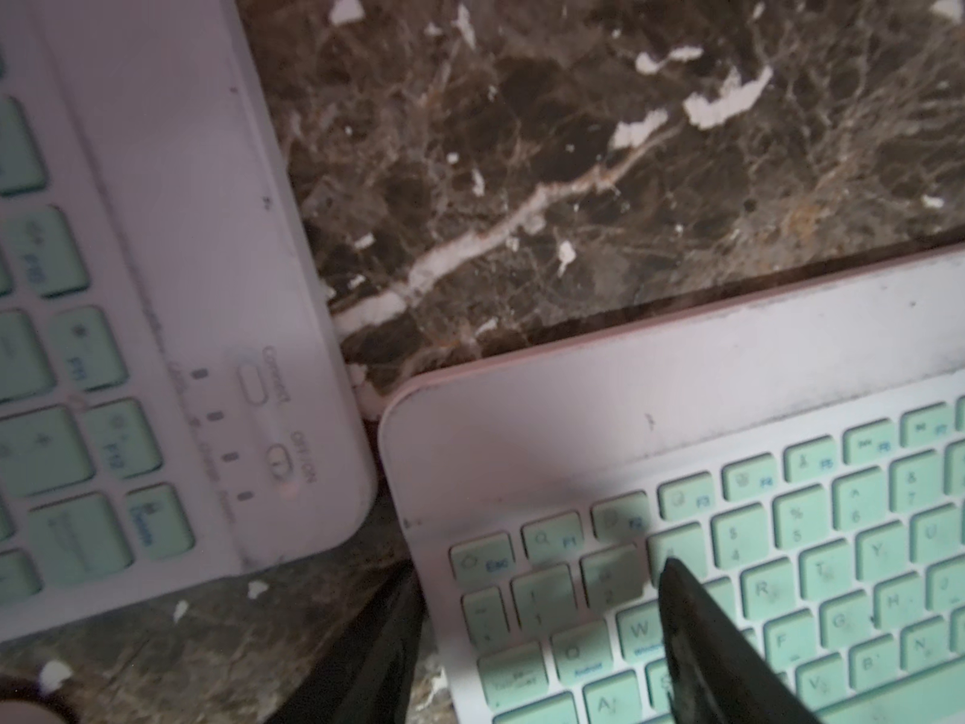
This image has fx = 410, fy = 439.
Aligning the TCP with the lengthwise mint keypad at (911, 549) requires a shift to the right.
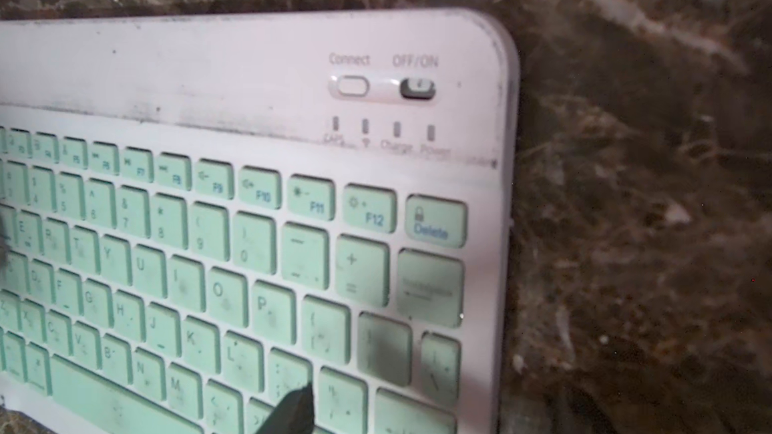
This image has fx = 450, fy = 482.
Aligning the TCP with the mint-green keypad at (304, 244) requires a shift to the left.
